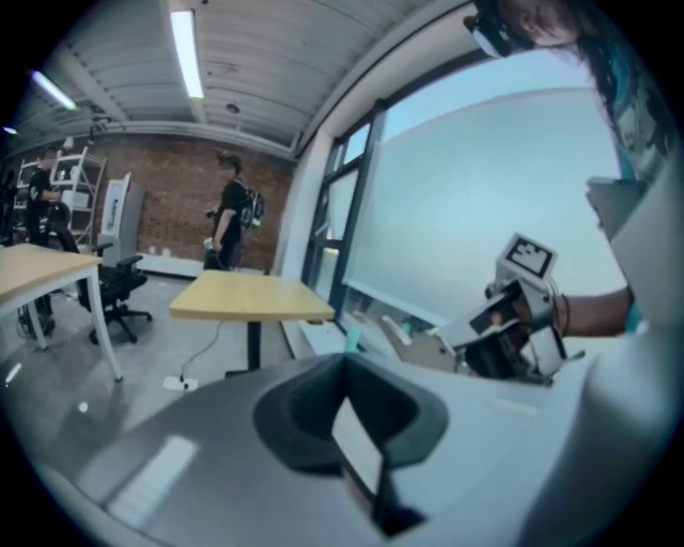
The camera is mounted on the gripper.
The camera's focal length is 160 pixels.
(1) Camera-wise, pixel 250,149 or pixel 341,157, which is closer?
A: pixel 250,149 B: pixel 341,157
Solution: B
(2) Camera-wise, pixel 478,263 or pixel 390,292, which is closer?
A: pixel 390,292 B: pixel 478,263
Solution: B
(3) Camera-wise, pixel 447,174 or pixel 280,163, which is closer?
A: pixel 447,174 B: pixel 280,163
Solution: A
(4) How far from pixel 250,149 is pixel 447,174?
A: 5.77 metres B: 3.29 metres
Solution: B
(5) Estimate how far from the lens pixel 285,177 is.
A: 1.62 metres B: 2.76 metres
Solution: B
(6) How far is pixel 280,163 away from pixel 390,292?
A: 3.14 metres B: 12.73 metres C: 6.32 metres
Solution: A
